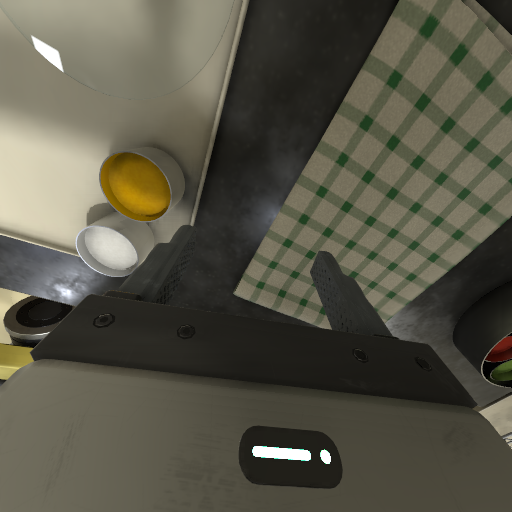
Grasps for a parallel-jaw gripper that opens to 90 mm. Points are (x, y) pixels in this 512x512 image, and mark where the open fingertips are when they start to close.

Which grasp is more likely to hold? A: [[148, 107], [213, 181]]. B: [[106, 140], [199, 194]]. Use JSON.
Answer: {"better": "B", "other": "slips"}

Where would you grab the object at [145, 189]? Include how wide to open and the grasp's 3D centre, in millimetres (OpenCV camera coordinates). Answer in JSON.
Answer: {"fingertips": [[124, 137], [177, 217]], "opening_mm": 82, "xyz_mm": [-100, -73, 209]}

